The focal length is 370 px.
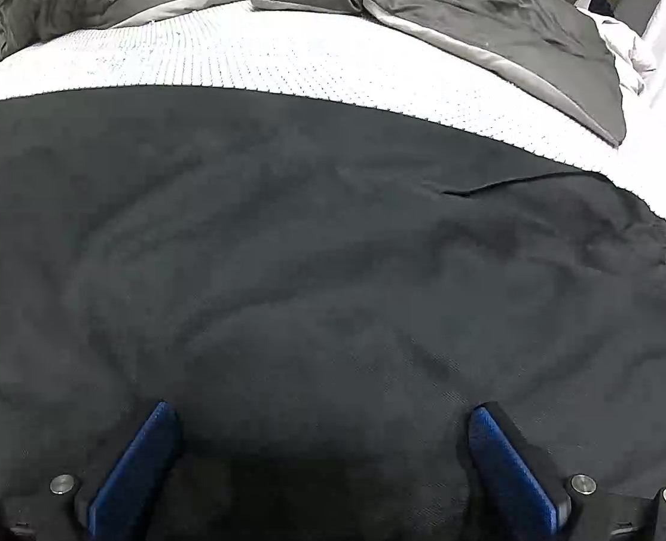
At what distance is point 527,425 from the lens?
11.4cm

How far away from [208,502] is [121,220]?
130 mm

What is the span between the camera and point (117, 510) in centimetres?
6.2

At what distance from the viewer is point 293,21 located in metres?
0.502

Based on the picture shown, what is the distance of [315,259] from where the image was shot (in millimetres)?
150

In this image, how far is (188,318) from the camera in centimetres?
12.7

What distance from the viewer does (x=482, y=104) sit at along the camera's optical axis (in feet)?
1.204

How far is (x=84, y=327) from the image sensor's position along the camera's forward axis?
0.392 ft

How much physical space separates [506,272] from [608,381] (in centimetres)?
7.2

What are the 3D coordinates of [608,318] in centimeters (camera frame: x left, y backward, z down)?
(-14.1, -14.8, 2.1)

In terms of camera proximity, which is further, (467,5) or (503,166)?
(467,5)

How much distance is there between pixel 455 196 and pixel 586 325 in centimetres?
9.6

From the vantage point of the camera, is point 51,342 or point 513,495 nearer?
point 513,495

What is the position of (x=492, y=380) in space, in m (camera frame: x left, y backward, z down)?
(-0.061, -0.125, 0.040)

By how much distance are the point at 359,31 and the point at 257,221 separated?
19.62 inches

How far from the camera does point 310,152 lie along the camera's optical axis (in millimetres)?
199

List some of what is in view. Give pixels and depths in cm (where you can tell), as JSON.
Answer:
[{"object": "white honeycomb-textured bed cover", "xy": [284, 62]}, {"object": "black pants", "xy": [308, 265], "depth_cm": 14.7}]

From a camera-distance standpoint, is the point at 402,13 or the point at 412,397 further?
the point at 402,13
